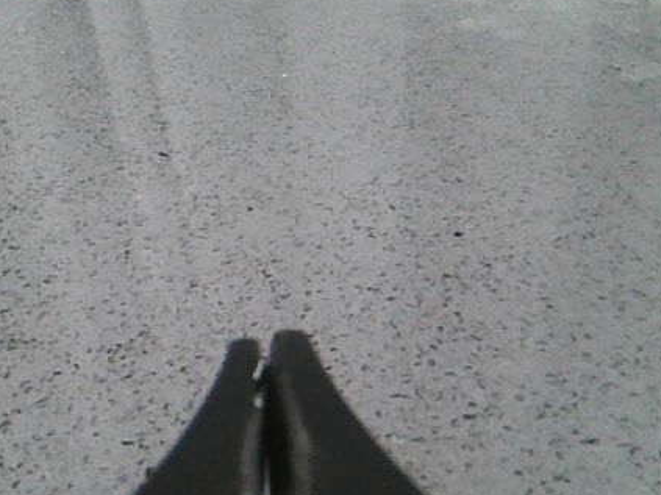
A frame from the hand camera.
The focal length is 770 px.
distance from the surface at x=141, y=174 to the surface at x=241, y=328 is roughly 0.105 m
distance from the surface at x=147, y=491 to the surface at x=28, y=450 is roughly 0.136 m
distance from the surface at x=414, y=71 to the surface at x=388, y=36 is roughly 0.055 m
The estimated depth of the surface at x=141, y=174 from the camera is 0.308 m.
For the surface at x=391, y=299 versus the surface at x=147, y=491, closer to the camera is the surface at x=147, y=491.
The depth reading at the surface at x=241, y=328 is 0.233 m.
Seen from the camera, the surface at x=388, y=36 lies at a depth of 0.442 m.
